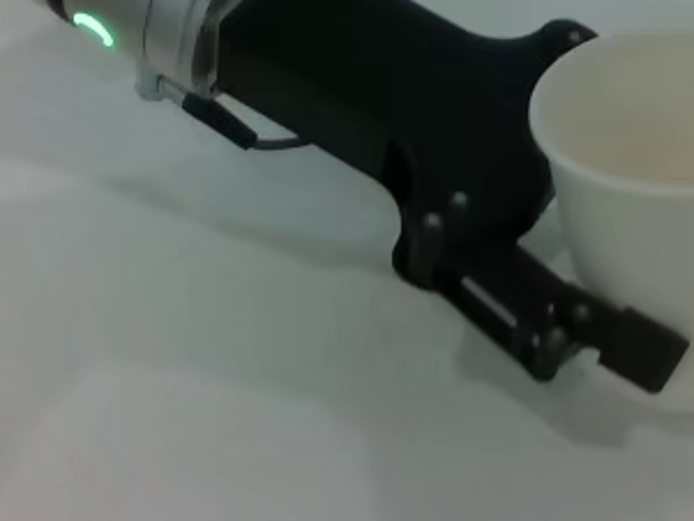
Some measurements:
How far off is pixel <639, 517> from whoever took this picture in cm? ~35.4 cm
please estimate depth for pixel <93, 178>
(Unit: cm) ~49.7 cm
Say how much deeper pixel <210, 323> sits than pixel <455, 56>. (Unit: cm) ~6.9 cm
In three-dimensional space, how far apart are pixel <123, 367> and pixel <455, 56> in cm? ~14.1 cm
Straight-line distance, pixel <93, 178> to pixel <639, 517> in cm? ~23.6 cm
